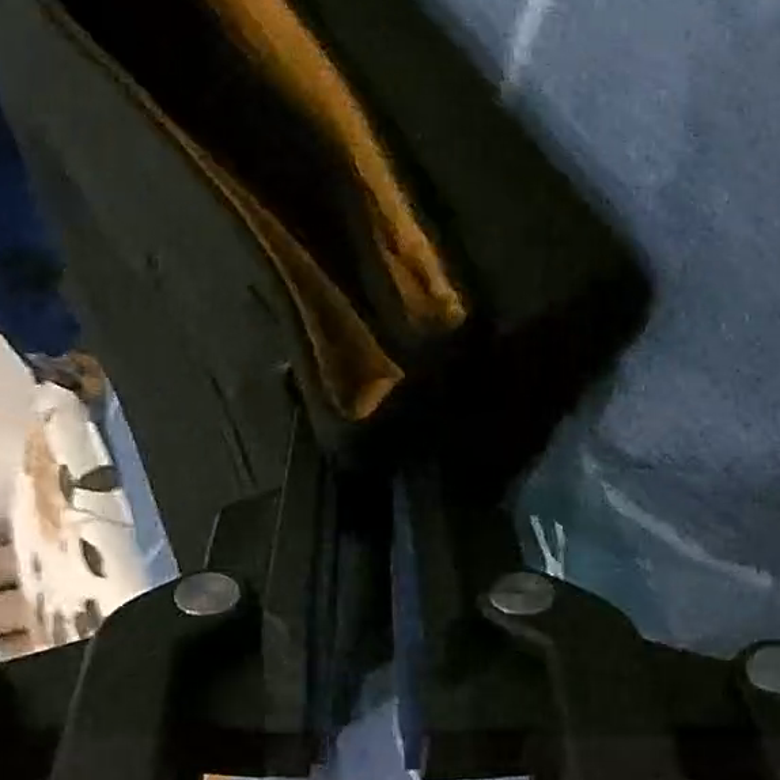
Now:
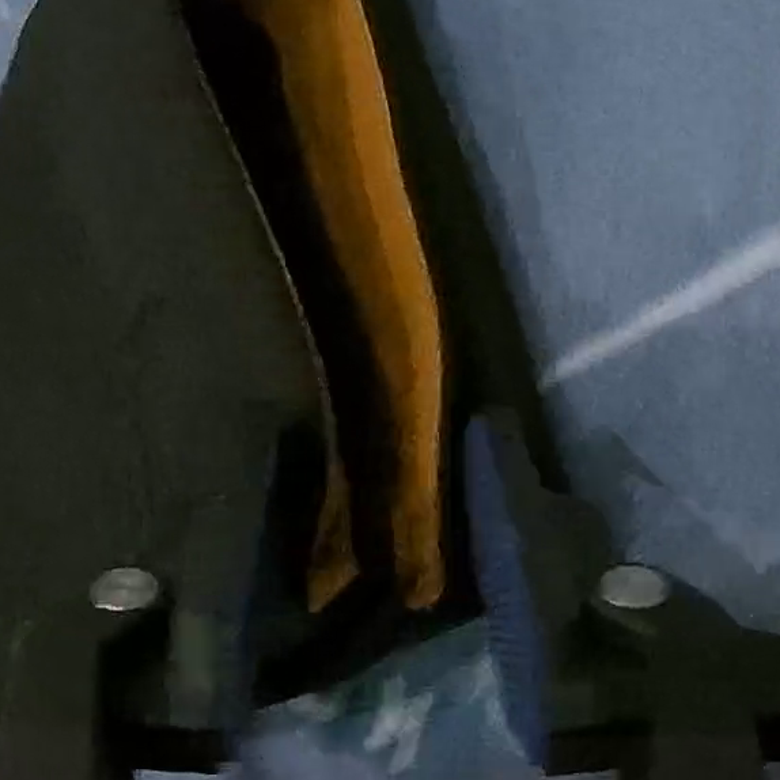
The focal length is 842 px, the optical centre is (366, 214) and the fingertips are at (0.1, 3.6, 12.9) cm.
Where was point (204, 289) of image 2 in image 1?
[164, 206]
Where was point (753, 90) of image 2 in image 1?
out of view
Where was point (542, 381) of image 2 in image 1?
[503, 96]
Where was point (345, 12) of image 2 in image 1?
out of view
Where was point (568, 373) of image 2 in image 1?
[519, 72]
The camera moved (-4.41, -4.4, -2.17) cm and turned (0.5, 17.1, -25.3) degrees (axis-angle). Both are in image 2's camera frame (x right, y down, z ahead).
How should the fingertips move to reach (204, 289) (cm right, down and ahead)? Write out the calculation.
Match in image 1: (164, 206)
Lens distortion: small
With the camera's turn undone = (164, 206) rotated by (-0.5, -17.1, 25.3) degrees = (-97, 57)
Shift in x = -97 - 204 = -301 px
Pixels from centre = -97 - 366 = -463 px
Depth = (focal length * move right - pixels from centre * move ahead) / shift = (842 * (-4.41) - (-463) * (-2.17)) / (-301) = (-3713.22 - 1004.71) / (-301) = -4717.93 / (-301) = 15.7 cm
Right of the camera = (x - centre x) * depth / focal length = (204 - 366) * 15.7 / 842 = -3.0 cm
Down from the camera = (y - centre y) * depth / focal length = (289 - 214) * 15.7 / 842 = 1.4 cm
From the fingertips = (right, down, depth) - fingertips = (-3.0, 1.4, 15.7) - (0.1, 3.6, 12.9) = (-3.1, -2.2, 2.8) cm
Between the fingers? no
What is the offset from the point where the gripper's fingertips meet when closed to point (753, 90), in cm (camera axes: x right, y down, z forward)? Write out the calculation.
Match in image 1: out of view, so can't triangulate
Depth: about 13.1 cm
Right of the camera: about 6.6 cm
Down from the camera: about -2.1 cm
From the fingertips = (right, down, depth) - fingertips = (6.6, -2.1, 13.1) - (0.1, 3.6, 12.9) = (6.5, -5.7, 0.2) cm
Between the fingers? no
